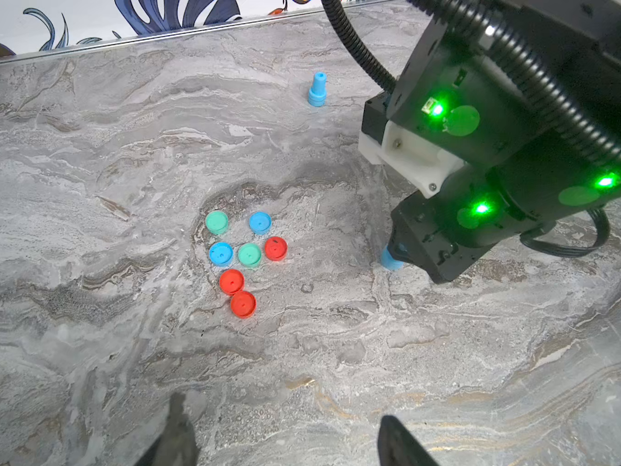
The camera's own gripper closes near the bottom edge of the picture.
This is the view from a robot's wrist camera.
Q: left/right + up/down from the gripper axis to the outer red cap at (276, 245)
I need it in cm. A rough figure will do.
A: left: 1 / down: 6
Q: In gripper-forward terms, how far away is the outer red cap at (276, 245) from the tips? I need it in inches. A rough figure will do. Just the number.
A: 10
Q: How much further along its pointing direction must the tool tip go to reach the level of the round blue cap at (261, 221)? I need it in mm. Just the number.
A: 282
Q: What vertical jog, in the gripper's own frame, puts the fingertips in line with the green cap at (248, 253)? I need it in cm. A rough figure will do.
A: down: 6
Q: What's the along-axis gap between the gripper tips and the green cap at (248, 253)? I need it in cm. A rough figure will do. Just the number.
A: 25
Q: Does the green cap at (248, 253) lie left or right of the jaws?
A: left
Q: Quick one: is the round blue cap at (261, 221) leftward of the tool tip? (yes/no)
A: Yes
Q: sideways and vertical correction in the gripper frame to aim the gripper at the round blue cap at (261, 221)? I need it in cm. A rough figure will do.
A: left: 3 / down: 4
